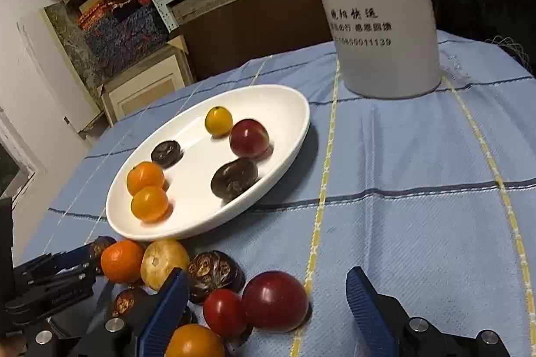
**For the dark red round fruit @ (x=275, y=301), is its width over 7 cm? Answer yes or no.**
no

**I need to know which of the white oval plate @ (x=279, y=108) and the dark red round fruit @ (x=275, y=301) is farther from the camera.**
the white oval plate

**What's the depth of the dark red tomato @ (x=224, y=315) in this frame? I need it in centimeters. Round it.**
about 15 cm

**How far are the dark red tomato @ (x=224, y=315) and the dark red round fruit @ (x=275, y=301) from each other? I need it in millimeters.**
about 37 mm

